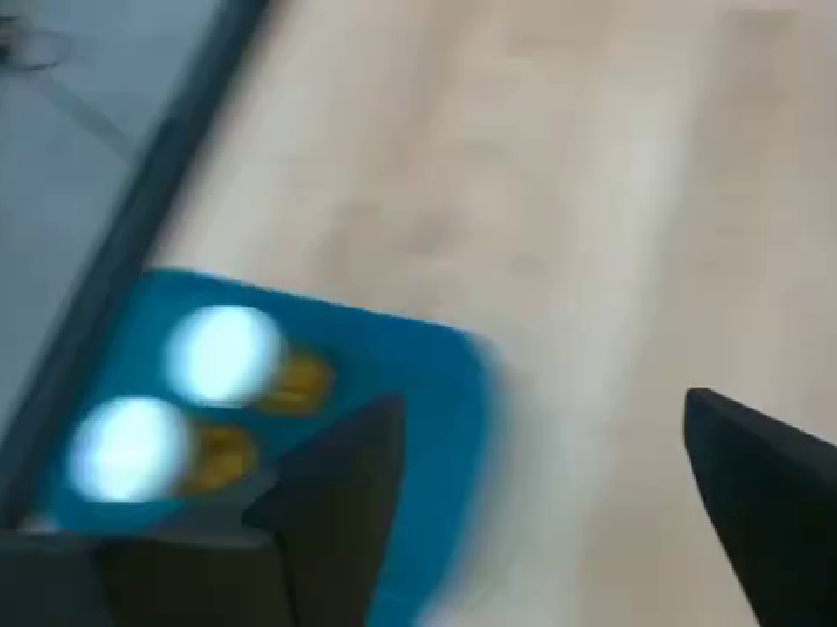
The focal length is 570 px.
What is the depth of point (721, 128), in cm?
30.1
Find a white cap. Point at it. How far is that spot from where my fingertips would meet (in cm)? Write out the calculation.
Where the fingertips would meet: pixel (548, 417), depth ~ 11.0 cm
White cap: pixel (133, 438), depth ~ 24.0 cm
Forward = object depth - fingertip depth = 24.0 - 11.0 = 13.0 cm
Right of the fingertips ~ -16.6 cm
Down from the fingertips ~ 3.2 cm
Distance = sqrt(forward**2 + right**2 + down**2) = sqrt(13.0**2 + (-16.6)**2 + 3.2**2) = 21.3 cm
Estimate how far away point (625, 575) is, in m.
0.243
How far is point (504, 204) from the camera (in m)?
0.316
